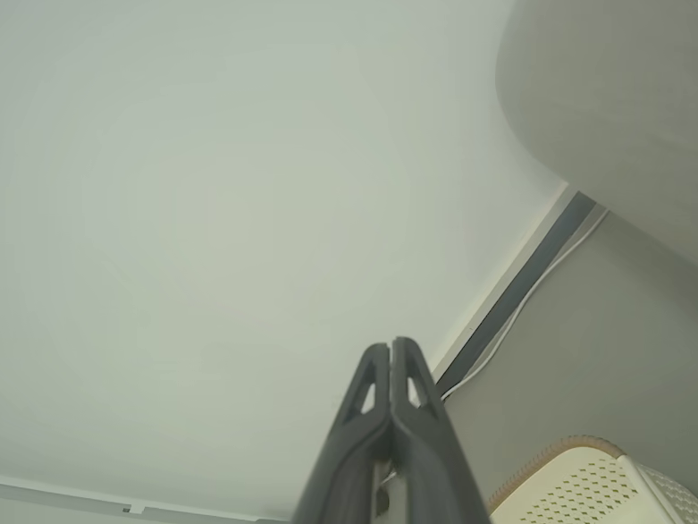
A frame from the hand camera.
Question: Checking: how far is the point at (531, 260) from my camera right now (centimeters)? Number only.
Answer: 76.0

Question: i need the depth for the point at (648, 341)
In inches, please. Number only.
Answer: 20.9

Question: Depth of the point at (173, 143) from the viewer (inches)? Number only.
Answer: 24.2

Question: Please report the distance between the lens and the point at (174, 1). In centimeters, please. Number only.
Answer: 54.5

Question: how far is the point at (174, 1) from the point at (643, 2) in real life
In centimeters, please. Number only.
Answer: 49.1

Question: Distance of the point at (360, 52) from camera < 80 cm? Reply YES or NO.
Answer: YES

